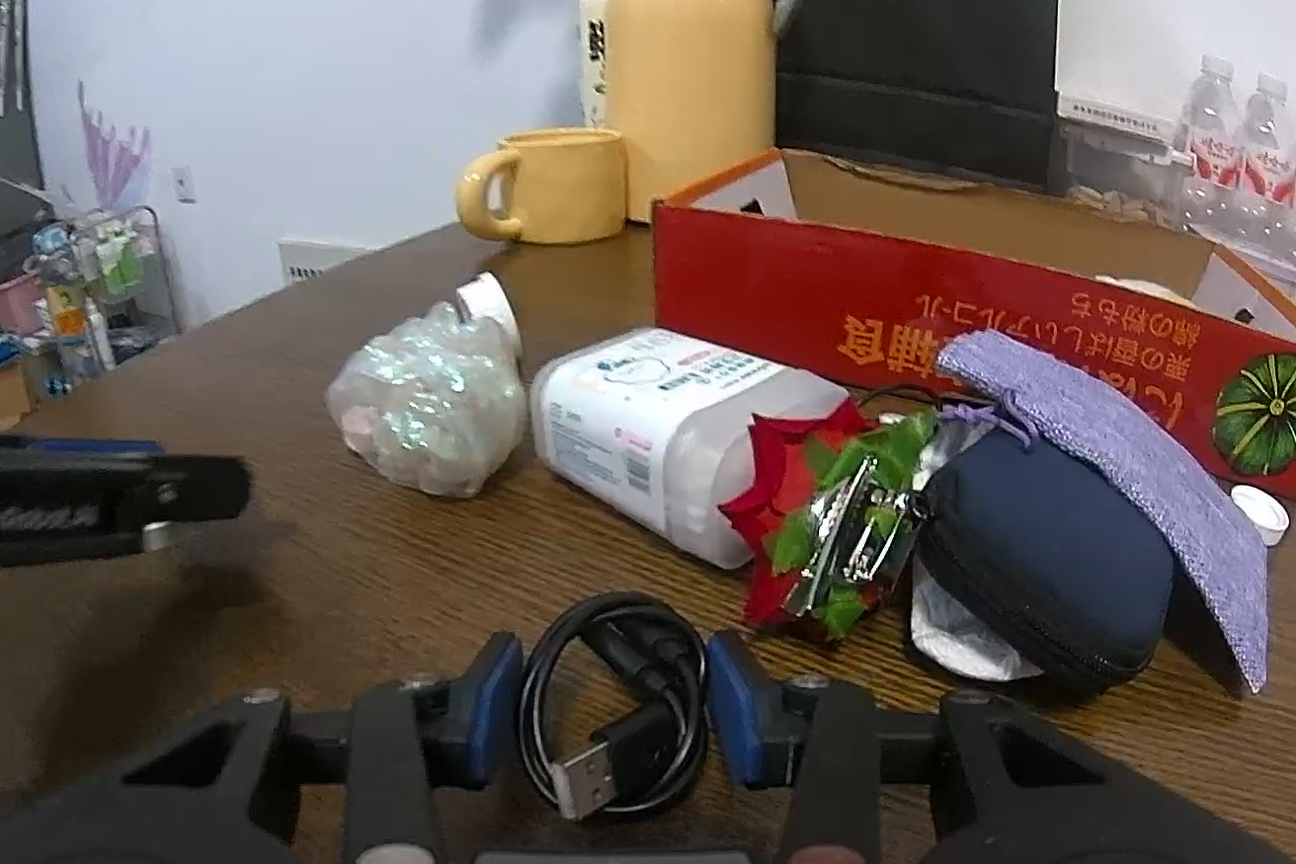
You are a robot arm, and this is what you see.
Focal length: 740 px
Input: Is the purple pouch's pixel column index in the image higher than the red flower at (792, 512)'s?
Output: yes
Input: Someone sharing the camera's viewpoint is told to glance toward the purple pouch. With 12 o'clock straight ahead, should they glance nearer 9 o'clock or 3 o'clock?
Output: 3 o'clock
